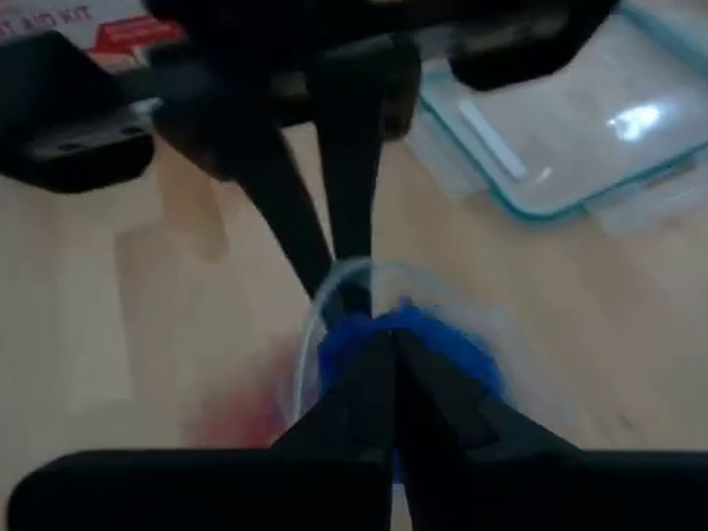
Prompt: is the point at x=547, y=385 closer than 500 mm to the camera
A: No
B: Yes
Response: B

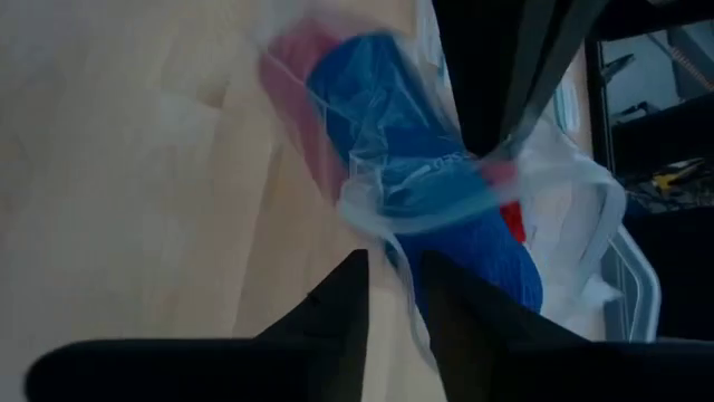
Prompt: is the point at x=136, y=99 closer than 130 mm to the camera
A: No
B: Yes
Response: A

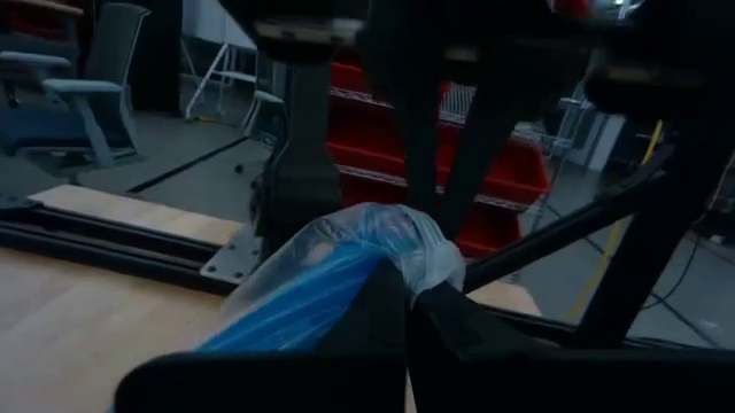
Prompt: is the point at x=49, y=360 closer than 200 mm to the camera
A: No
B: Yes
Response: A

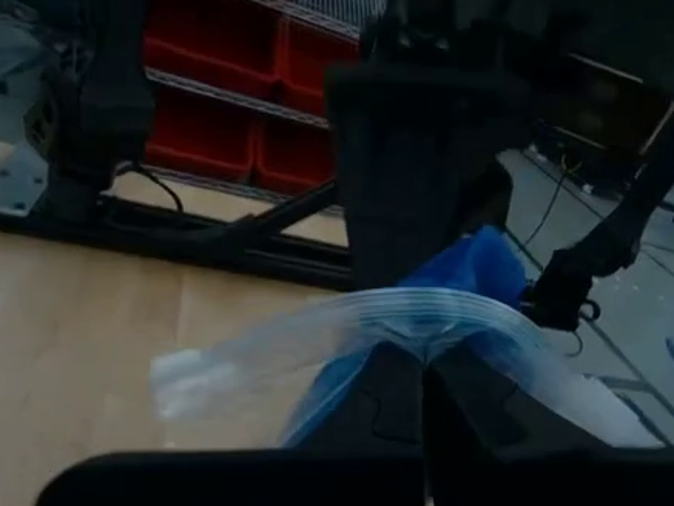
Prompt: is the point at x=272, y=221 closer than 1000 mm to the camera
A: Yes
B: No
Response: A

